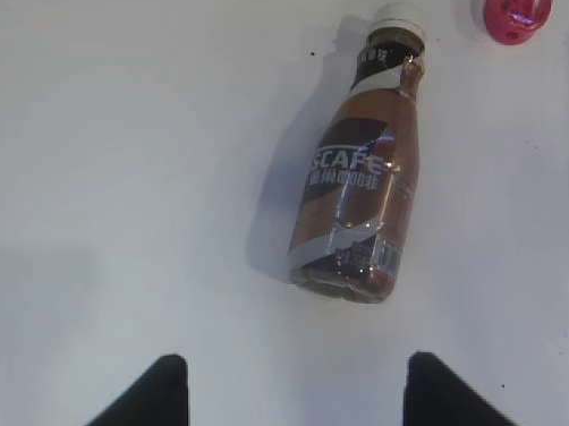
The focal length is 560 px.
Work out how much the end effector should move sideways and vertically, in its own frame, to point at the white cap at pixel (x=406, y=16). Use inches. Go 2.4 in right and 3.2 in up.
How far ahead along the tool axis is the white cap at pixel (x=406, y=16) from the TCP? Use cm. Roughly 23.2 cm ahead of the tips.
